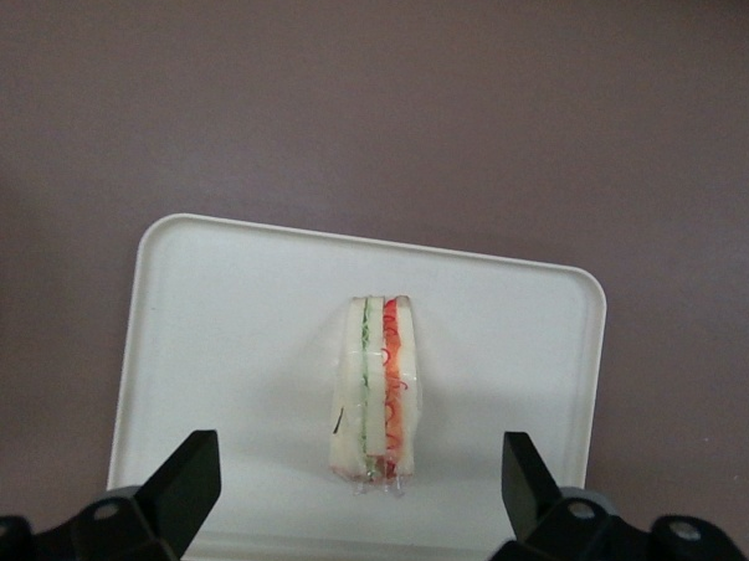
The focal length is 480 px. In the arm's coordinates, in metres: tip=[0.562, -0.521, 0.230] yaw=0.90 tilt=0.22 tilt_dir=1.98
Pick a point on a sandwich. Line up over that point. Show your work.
Sandwich: pixel (376, 392)
Spot straight below the gripper: (355, 363)
Gap right in the picture: about 0.014 m
Gap up in the picture: about -0.018 m
Picture right, in the arm's axes = (cos(yaw), sin(yaw)) = (cos(0.90), sin(0.90)) = (0.622, 0.783)
Picture up, in the arm's axes = (-sin(yaw), cos(yaw)) = (-0.783, 0.622)
Move = gap right * picture right + gap up * picture up = 0.014 * (0.622, 0.783) + (-0.018) * (-0.783, 0.622) = (0.023, 0.000) m
New position = tip + move = (0.562, -0.521) + (0.023, 0.000) = (0.585, -0.521) m
Distance to move = sqrt(0.023^2 + 0.000^2) = 0.023 m
Lined up already (within 0.02 m)? 0.023 >= 0.02, so no
